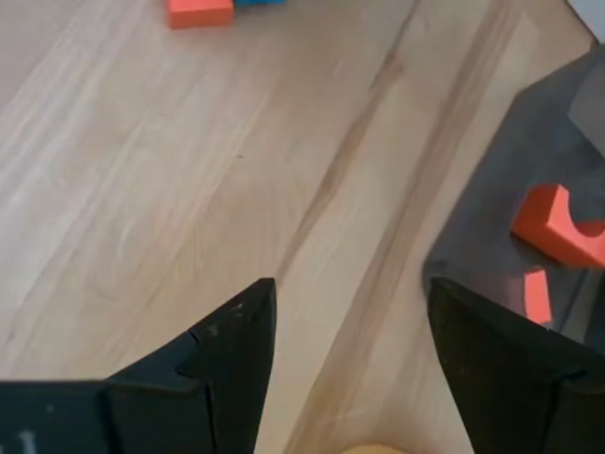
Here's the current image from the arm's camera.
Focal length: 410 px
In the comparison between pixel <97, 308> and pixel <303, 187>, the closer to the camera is pixel <97, 308>.
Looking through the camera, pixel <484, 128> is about 10.2 in away.
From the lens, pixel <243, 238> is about 7.9 in away.
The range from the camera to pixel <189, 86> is 7.8 in.
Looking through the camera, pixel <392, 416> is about 8.7 in away.
